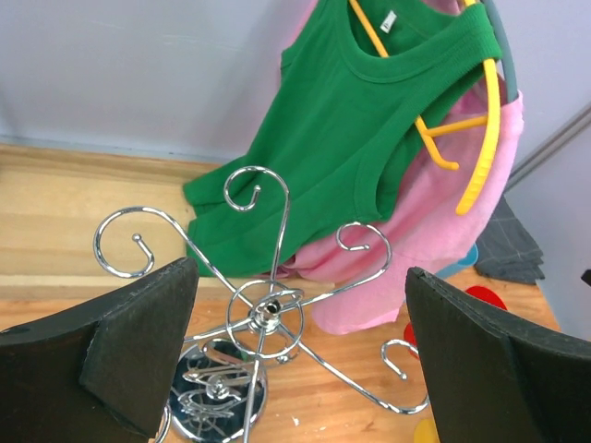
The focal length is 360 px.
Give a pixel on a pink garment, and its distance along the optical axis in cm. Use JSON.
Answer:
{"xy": [462, 221], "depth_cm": 29.5}

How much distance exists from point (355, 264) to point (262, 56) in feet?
1.20

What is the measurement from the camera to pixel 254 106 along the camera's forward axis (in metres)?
0.66

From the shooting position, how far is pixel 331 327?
0.45 metres

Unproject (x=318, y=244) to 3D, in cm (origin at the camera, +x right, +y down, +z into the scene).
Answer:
(2.3, 2.6, 48.1)

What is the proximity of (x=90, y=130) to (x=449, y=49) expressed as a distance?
0.62 metres

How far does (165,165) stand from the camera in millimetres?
641

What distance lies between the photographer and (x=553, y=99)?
752 mm

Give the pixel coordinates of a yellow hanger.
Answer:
[485,157]

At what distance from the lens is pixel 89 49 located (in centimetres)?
52.5

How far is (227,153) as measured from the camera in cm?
74.9

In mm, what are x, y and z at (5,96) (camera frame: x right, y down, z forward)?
(-470, -204, 566)

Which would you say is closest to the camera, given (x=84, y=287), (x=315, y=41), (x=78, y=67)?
(x=315, y=41)

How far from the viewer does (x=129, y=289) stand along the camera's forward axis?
0.349 feet

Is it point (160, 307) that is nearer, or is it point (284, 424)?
point (160, 307)

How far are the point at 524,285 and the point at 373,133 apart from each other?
2.226 ft

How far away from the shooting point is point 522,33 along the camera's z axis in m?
0.61

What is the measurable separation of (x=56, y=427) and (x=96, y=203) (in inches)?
23.96

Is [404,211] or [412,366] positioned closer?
[404,211]
